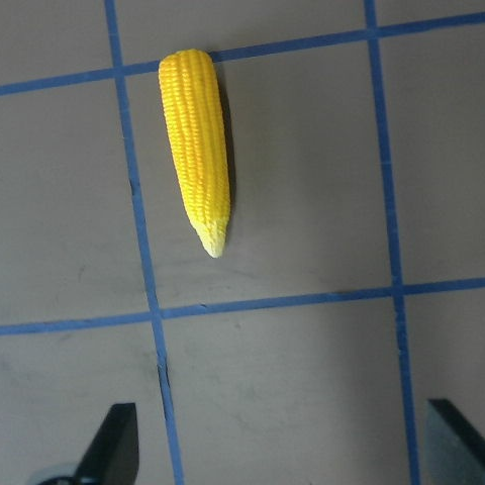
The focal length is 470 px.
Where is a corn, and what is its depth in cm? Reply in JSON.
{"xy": [187, 73], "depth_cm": 39.9}
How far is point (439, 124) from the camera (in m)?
0.428
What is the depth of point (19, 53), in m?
0.454
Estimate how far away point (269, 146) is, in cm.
44.5
